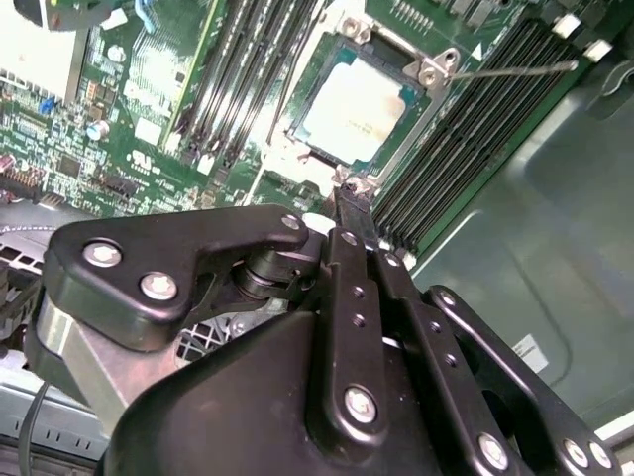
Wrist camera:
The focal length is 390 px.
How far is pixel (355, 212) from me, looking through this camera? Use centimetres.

15.0 cm

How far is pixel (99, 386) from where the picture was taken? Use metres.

0.065 m

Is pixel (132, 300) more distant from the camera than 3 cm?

Yep

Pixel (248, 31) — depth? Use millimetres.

189 mm

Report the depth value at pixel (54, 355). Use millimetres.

74 mm

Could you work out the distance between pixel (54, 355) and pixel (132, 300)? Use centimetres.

2.4 cm

